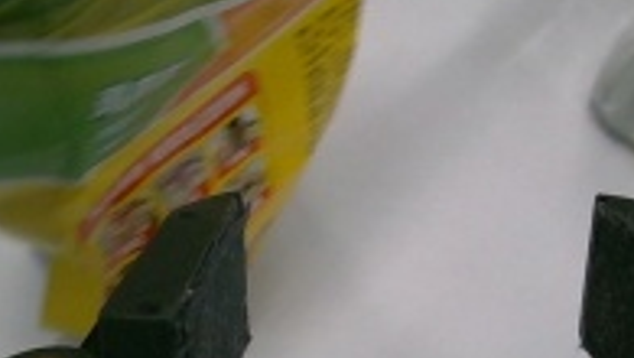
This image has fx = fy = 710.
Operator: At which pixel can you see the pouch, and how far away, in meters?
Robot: [147, 56], 0.129 metres
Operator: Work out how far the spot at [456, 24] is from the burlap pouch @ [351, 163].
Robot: No burlap pouch in this image.
